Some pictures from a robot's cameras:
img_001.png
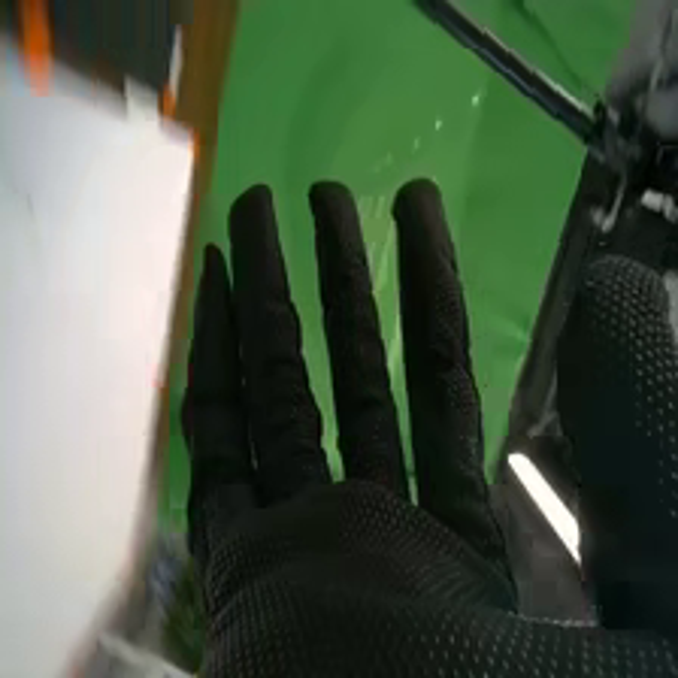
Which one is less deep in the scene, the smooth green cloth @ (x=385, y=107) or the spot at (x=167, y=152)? the spot at (x=167, y=152)
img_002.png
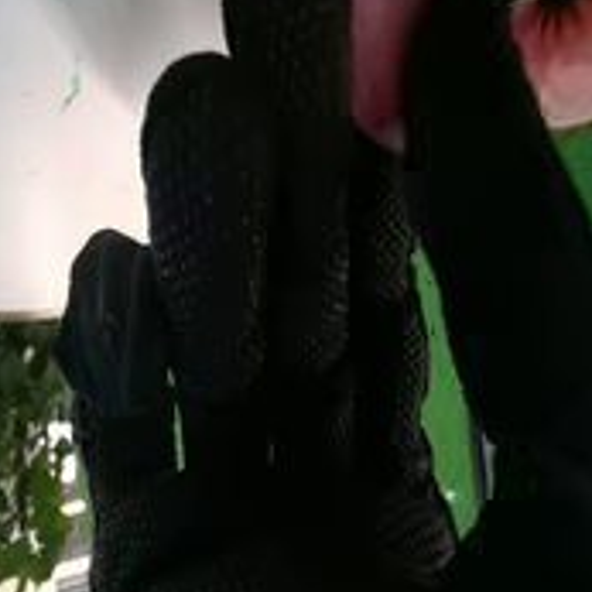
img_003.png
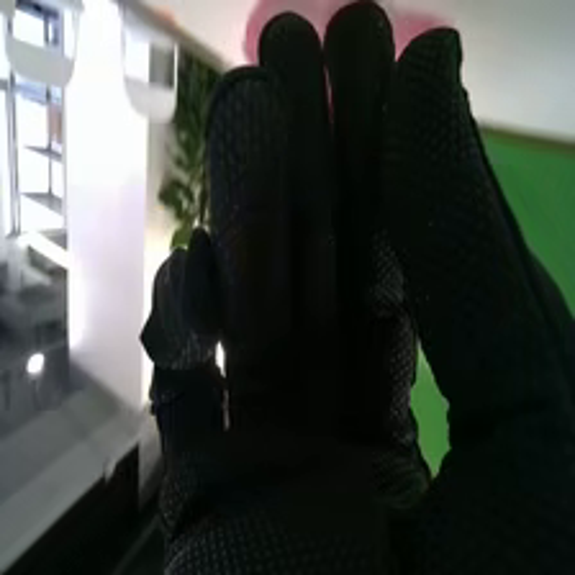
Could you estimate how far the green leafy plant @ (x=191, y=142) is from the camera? about 246.9 centimeters
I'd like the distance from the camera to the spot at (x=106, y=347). about 279.7 centimeters
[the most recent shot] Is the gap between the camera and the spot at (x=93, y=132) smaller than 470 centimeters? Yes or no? yes
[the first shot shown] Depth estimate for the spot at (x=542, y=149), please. about 117.0 centimeters
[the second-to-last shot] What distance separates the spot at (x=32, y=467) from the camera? about 231.4 centimeters
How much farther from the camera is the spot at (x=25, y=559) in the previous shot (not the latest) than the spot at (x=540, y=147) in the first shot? 110.2 centimeters
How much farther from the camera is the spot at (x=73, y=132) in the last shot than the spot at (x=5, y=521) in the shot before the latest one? 39.8 centimeters
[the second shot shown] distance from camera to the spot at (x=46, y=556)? about 233.9 centimeters
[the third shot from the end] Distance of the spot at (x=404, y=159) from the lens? about 113.0 centimeters
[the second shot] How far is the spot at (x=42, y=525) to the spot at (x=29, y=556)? about 11.9 centimeters
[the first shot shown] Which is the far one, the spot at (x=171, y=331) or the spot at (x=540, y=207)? the spot at (x=540, y=207)
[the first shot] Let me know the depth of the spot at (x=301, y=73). about 111.3 centimeters
